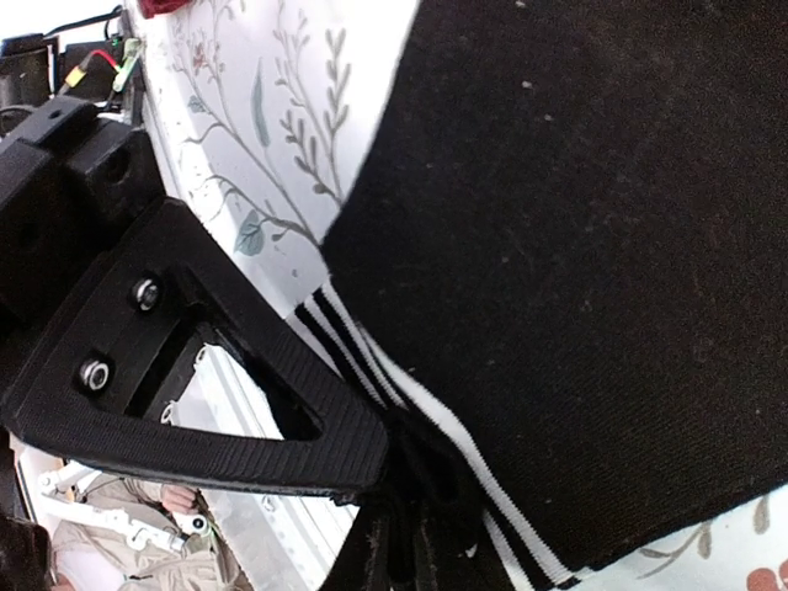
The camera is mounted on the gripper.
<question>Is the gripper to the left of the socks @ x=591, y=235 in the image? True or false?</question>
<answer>true</answer>
